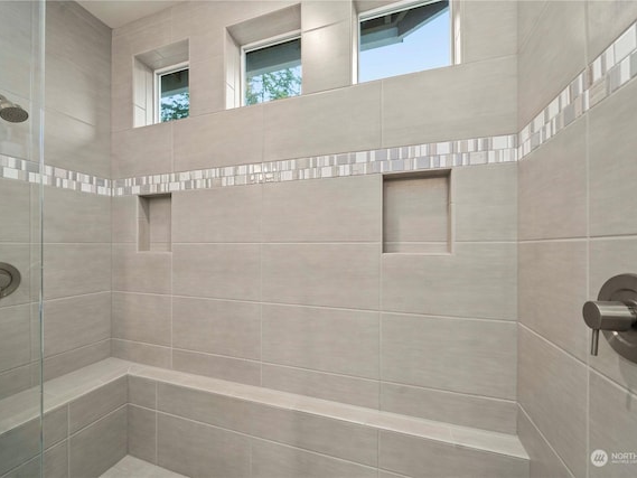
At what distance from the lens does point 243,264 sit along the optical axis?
1478 millimetres

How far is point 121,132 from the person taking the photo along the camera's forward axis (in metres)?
1.80

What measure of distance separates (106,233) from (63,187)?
356 mm

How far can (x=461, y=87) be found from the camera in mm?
1154

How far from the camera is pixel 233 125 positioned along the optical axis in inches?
59.8

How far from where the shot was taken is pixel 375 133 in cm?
127

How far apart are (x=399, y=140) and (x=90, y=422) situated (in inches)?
84.8

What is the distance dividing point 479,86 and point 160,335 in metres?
2.14

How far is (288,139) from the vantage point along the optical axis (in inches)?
55.6

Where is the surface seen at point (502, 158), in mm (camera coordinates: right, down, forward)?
(752, -331, 1105)

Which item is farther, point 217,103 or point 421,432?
point 217,103

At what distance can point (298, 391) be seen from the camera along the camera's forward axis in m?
1.37

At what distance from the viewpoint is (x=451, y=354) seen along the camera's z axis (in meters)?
1.15

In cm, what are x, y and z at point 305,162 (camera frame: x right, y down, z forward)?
(-7, -39, 138)

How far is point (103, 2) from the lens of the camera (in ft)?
5.37

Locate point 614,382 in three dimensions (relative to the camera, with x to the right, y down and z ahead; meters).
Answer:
(0.63, 0.31, 0.58)

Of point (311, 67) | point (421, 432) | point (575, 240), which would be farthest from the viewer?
point (311, 67)

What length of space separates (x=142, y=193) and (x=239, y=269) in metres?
0.88

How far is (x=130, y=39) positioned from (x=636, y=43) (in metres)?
2.48

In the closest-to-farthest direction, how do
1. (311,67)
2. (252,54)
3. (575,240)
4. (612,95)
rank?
(612,95) < (575,240) < (311,67) < (252,54)

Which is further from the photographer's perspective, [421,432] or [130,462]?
[130,462]

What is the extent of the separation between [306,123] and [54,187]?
1.51 metres

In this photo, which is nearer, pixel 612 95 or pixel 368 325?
pixel 612 95
